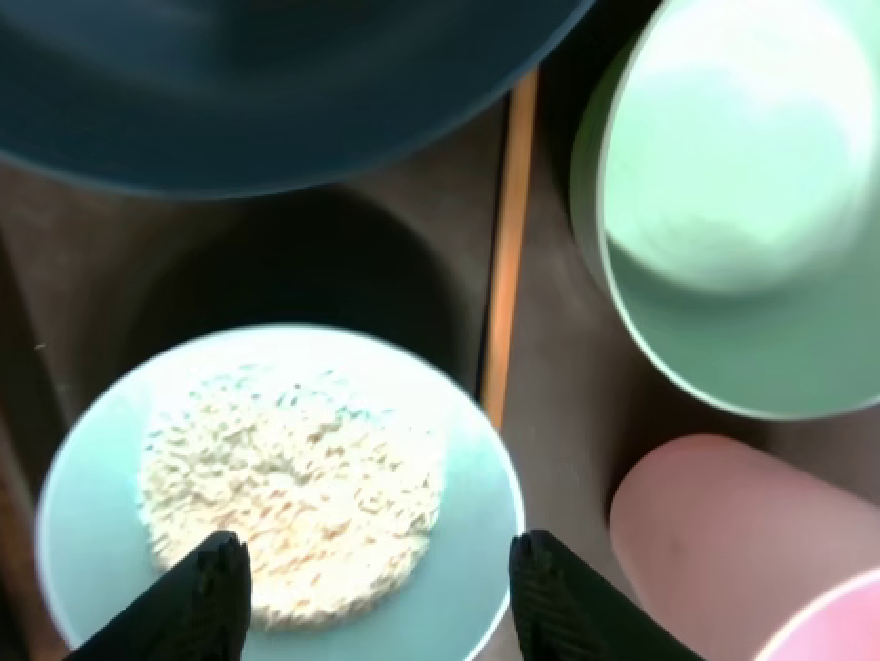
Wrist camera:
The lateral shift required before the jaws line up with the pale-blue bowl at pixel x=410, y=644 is 0.4 inches right.
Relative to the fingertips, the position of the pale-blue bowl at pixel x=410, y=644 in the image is lower.
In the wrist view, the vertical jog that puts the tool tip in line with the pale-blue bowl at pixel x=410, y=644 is 3.2 inches down.
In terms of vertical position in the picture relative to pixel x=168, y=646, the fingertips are further up.
